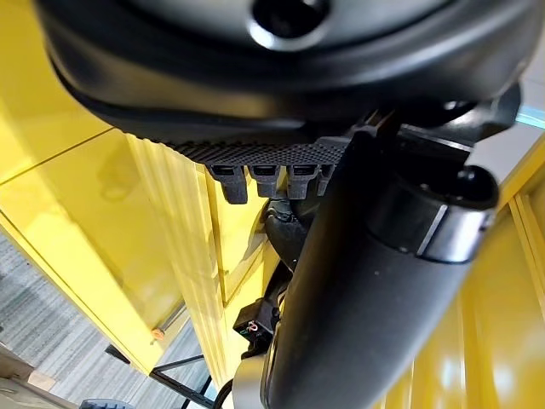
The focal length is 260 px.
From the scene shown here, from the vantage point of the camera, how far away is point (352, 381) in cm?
7.9

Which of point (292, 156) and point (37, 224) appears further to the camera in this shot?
point (37, 224)

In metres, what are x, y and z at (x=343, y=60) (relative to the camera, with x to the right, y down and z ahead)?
(0.010, -0.025, 0.042)

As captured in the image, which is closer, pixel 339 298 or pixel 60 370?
pixel 339 298

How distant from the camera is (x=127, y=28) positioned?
0.042 metres

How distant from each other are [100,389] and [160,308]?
17.18 inches

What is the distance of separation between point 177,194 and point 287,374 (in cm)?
11.8

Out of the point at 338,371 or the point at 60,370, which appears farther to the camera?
the point at 60,370

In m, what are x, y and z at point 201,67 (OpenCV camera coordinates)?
(-0.014, -0.026, 0.045)

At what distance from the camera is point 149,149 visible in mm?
146

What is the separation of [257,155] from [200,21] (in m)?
0.046

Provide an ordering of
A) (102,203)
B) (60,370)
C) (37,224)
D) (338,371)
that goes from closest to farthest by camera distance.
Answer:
(338,371)
(37,224)
(102,203)
(60,370)

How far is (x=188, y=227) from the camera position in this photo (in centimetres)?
17.8

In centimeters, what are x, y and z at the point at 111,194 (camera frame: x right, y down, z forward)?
(-35.3, -4.3, 53.3)

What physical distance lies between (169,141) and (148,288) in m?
0.776

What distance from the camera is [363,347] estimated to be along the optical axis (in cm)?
7.1

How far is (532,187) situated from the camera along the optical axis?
0.466 m

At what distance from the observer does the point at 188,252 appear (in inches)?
7.91

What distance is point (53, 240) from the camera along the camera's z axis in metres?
0.470

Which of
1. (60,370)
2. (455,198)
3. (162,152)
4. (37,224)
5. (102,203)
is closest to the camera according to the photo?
(455,198)

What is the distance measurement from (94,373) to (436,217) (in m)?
1.177

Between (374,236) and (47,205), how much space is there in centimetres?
57.2

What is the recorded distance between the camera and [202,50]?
43 millimetres
